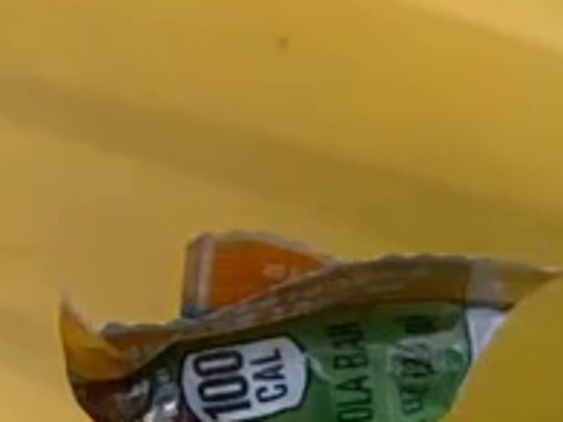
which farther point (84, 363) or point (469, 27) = Point (469, 27).
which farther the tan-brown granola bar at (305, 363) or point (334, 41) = Point (334, 41).
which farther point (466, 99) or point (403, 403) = Point (466, 99).
